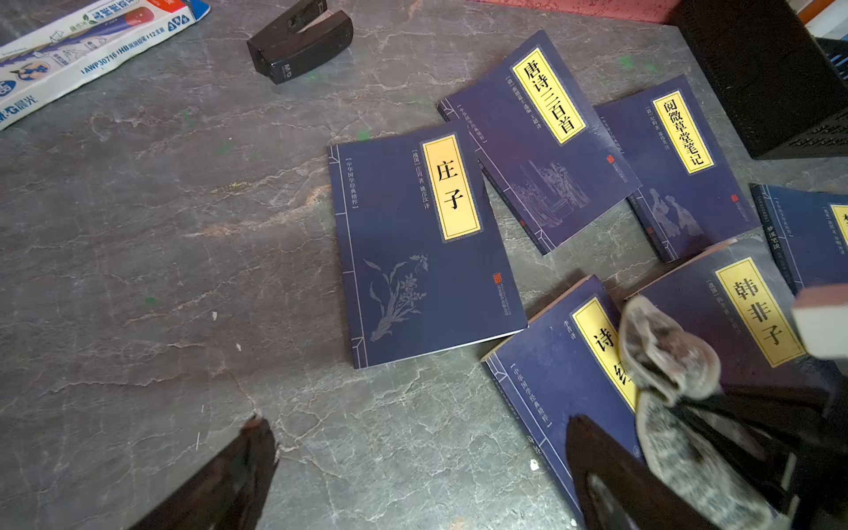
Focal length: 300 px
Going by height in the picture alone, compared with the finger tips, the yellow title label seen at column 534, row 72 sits higher.
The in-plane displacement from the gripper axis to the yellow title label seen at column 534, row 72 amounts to 12.0 cm to the right and 11.4 cm up.
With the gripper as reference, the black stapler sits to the left.
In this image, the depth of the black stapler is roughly 28.1 cm.
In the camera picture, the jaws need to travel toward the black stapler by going up.
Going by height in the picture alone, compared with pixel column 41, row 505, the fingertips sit higher.
